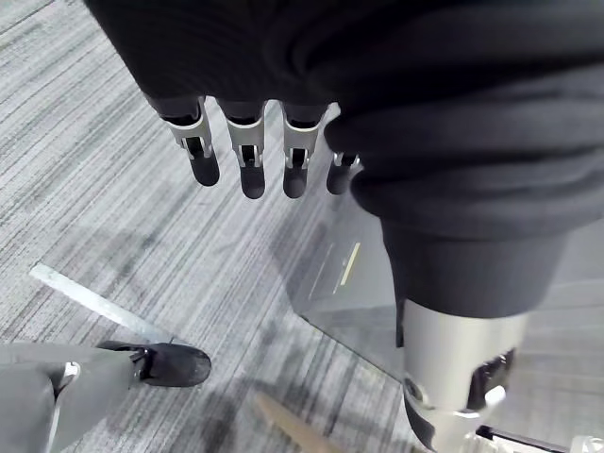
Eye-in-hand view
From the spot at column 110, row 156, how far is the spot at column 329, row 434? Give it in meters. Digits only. 0.707
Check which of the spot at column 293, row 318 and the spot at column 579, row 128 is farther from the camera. spot at column 293, row 318
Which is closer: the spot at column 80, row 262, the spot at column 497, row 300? spot at column 497, row 300
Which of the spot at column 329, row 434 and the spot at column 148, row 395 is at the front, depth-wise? spot at column 148, row 395
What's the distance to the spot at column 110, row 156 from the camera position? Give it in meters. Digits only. 0.562
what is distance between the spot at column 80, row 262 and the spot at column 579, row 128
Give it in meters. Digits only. 0.635
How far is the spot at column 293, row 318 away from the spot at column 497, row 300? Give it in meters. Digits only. 0.557
